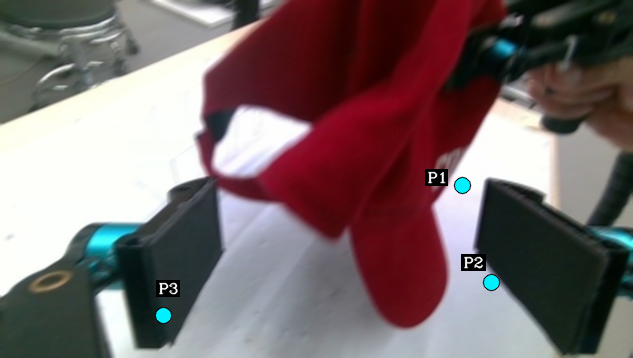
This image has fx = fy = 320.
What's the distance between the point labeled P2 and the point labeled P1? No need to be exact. Approximately 125 mm.
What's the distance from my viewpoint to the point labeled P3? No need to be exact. The point labeled P3 sits about 68 mm away.
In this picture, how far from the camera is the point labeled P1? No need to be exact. Somewhere near 384 mm.
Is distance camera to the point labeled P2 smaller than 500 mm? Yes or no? Yes.
